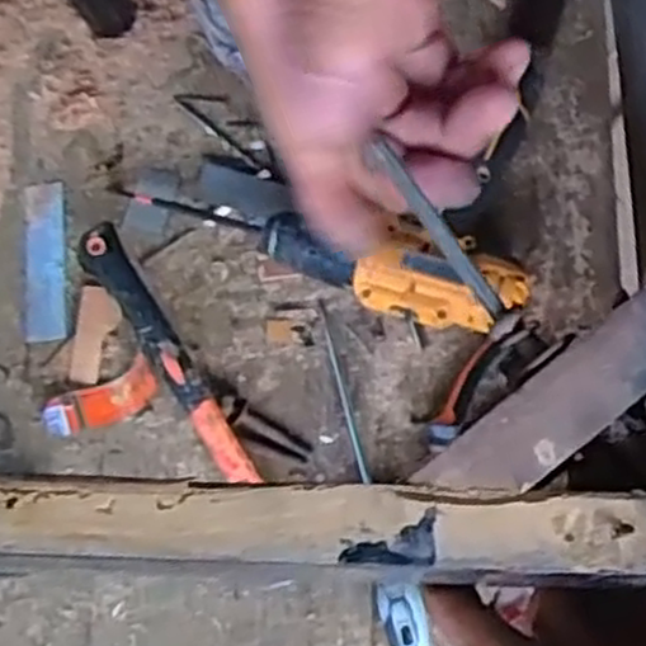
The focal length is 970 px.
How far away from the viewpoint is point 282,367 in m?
0.69

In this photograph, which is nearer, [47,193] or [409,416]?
[409,416]

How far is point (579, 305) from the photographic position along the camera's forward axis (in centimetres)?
68.2

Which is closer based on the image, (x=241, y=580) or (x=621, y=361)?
(x=621, y=361)

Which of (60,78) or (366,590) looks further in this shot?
(60,78)

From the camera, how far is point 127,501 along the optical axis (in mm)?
255

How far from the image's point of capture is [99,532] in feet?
0.83

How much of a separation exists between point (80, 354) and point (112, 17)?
0.26 meters

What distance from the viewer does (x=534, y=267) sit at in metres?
0.69

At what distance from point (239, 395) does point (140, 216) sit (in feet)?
0.50

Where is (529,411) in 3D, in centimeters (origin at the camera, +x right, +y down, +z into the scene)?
(5.4, 2.3, 25.0)

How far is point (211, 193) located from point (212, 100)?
3.07 inches

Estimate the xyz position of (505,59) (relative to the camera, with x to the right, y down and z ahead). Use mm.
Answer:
(56, -81, 296)

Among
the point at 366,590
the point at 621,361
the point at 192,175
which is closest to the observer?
the point at 621,361

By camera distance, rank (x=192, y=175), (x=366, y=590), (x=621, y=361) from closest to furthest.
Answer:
(x=621, y=361), (x=366, y=590), (x=192, y=175)

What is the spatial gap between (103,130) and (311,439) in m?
0.29

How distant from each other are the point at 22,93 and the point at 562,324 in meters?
0.45

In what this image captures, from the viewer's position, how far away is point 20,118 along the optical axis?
0.78 meters

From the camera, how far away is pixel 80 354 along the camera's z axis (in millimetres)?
717

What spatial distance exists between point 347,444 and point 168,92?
305 millimetres

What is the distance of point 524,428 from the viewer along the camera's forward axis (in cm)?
25.0

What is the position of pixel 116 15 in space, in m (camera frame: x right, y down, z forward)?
(-0.156, -0.233, 0.762)

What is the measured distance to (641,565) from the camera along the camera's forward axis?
23.4 centimetres
